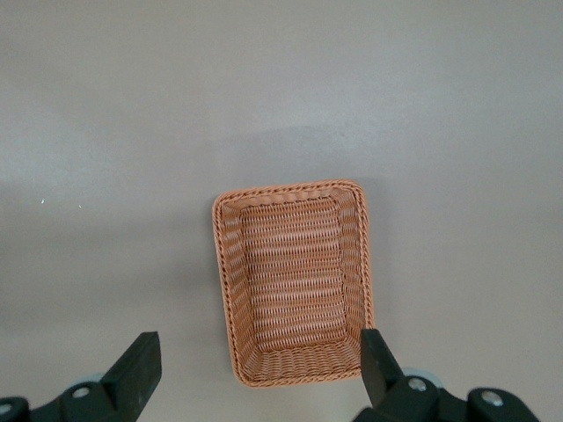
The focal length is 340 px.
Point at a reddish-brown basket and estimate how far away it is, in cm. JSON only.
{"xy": [292, 245], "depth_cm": 59.9}
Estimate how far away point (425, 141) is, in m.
0.577
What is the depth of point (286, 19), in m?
0.550
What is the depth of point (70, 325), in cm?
62.4
